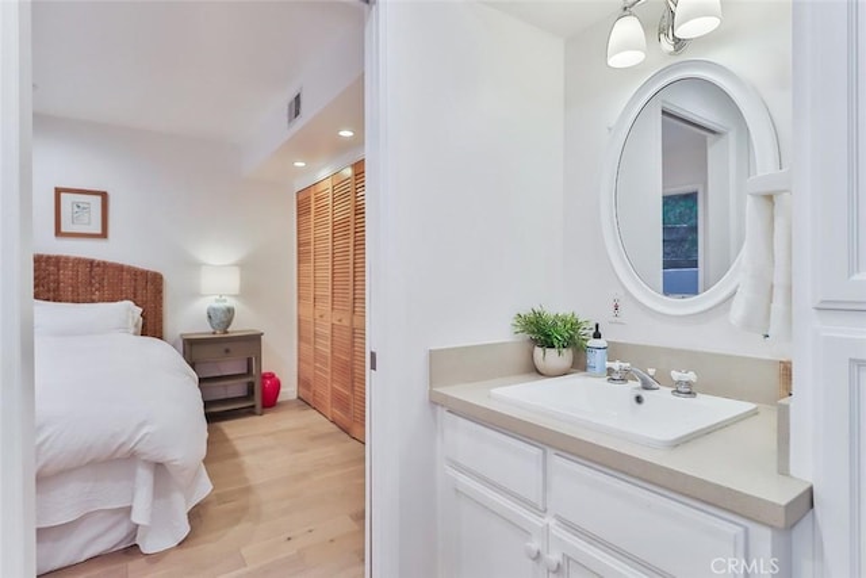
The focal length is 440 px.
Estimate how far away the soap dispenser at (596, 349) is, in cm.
169.4
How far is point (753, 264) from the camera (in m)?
0.989
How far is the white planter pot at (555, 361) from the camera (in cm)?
169.6
